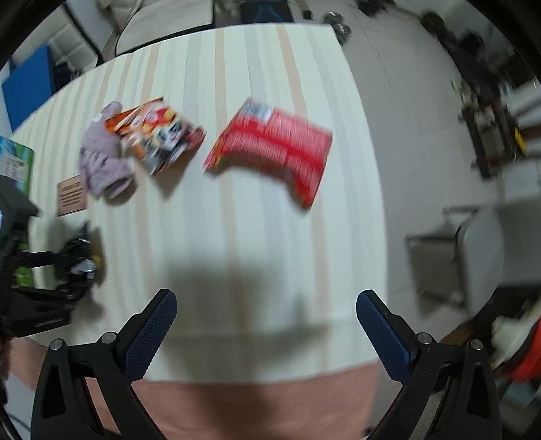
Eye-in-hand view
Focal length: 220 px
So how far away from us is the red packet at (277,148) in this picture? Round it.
7 inches.
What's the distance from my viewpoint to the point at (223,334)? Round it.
8 inches.
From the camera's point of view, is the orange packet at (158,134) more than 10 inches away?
No.
